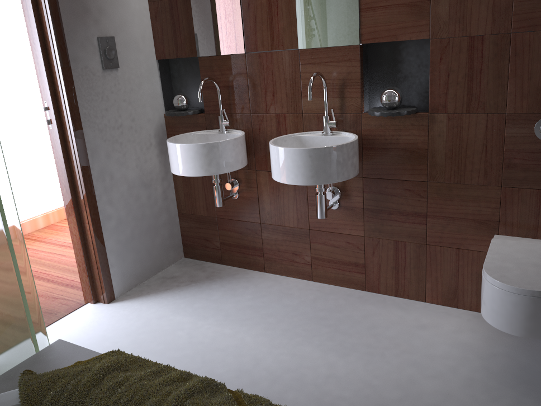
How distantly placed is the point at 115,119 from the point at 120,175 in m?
0.31

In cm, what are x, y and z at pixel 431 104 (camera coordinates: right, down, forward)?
(72, -44, 220)

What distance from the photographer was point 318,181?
217 centimetres

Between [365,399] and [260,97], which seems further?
[260,97]

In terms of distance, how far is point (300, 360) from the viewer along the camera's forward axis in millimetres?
2135

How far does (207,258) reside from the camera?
3.19 meters

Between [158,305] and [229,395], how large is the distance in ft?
5.12

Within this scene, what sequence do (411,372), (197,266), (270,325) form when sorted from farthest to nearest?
(197,266)
(270,325)
(411,372)

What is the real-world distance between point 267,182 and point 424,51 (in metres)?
1.05

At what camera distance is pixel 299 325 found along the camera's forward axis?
2401mm

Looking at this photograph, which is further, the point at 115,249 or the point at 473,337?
the point at 115,249

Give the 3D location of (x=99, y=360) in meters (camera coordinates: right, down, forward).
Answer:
(-0.49, 0.45, 1.43)

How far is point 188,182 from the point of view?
308cm

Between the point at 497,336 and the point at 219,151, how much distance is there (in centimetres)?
154

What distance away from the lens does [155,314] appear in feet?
8.59

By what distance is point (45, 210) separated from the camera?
13.6ft

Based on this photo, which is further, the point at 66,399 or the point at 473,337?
the point at 473,337

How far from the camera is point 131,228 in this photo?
9.41ft

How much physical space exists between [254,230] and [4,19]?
257 centimetres

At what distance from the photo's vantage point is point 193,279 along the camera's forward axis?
2971mm

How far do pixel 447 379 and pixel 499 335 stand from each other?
0.42 m

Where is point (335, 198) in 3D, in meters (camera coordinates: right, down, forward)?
(0.34, -0.02, 2.58)

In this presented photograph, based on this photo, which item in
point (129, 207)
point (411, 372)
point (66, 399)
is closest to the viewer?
point (66, 399)
